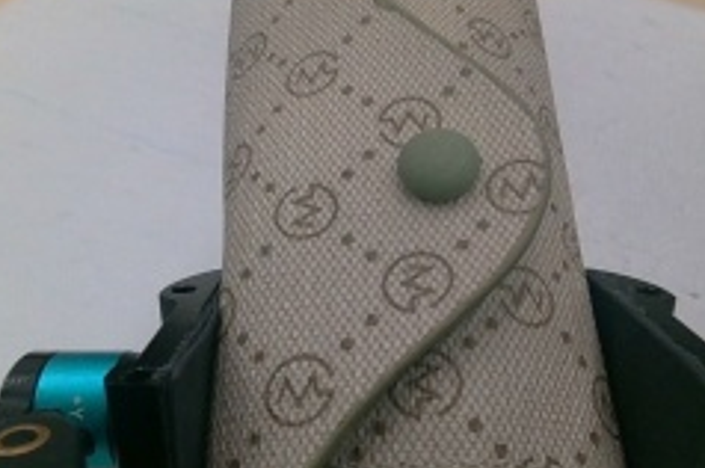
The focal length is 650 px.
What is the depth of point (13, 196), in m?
0.24
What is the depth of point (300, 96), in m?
0.08
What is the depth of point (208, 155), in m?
0.25
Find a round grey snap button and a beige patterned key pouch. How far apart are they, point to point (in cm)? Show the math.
Round grey snap button: at (436, 164), depth ≈ 7.3 cm
Beige patterned key pouch: at (416, 436), depth ≈ 6.8 cm
Difference in the image plane ≈ 3.0 cm
Depth difference = 7.3 - 6.8 = 0.5 cm
Total distance = √(difference in the image plane² + depth difference²) = √(3.0² + 0.5²) = 3.0 cm
